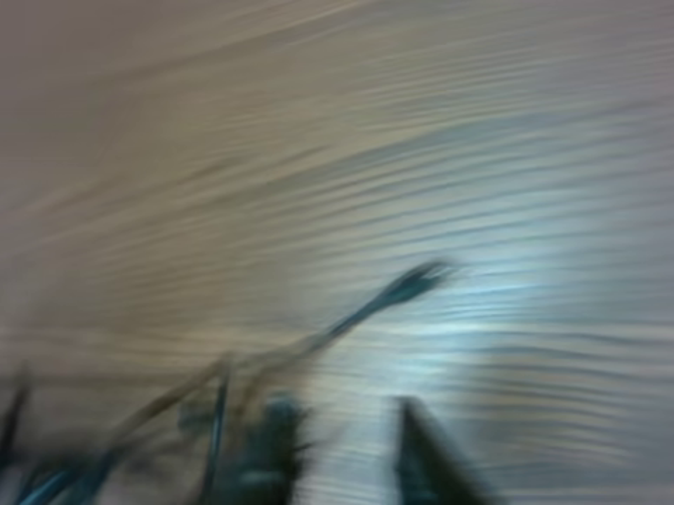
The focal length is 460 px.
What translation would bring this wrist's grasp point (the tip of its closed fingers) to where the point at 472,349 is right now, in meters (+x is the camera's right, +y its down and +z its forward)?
(0.072, 0.020, 0.155)

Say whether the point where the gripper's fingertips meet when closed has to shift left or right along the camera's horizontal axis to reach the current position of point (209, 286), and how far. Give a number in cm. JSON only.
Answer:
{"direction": "left", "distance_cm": 8.9}

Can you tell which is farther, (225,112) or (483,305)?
(225,112)

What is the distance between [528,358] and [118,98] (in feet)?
1.164

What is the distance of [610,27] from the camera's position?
0.256 m

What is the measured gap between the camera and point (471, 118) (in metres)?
0.273

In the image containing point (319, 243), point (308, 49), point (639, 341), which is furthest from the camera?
point (308, 49)

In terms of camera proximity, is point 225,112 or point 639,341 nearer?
point 639,341

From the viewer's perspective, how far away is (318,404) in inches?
10.75

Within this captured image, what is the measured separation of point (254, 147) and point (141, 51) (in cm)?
14.5

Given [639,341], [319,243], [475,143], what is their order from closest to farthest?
[639,341] < [475,143] < [319,243]

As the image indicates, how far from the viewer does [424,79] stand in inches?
11.31

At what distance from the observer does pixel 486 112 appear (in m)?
0.271

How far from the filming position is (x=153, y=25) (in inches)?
14.59

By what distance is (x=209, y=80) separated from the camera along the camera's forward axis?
0.342 meters

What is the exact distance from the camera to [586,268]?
23.8 centimetres

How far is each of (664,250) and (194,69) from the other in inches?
13.12

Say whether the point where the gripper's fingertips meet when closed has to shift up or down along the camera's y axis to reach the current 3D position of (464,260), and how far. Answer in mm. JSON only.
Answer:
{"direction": "up", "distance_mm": 30}

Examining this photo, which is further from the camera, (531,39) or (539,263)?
(531,39)

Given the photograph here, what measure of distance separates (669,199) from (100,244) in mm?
372

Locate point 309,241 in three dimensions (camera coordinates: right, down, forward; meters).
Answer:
(-0.017, -0.007, 0.293)

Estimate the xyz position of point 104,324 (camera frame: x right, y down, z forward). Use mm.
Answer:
(-168, 52, 334)

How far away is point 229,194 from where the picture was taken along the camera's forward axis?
1.046 ft

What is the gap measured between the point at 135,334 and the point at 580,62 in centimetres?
33.6

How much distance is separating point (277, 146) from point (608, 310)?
0.738 feet

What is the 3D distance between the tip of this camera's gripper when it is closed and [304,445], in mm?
195

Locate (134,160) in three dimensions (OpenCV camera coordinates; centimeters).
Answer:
(-15.5, -7.0, 35.2)
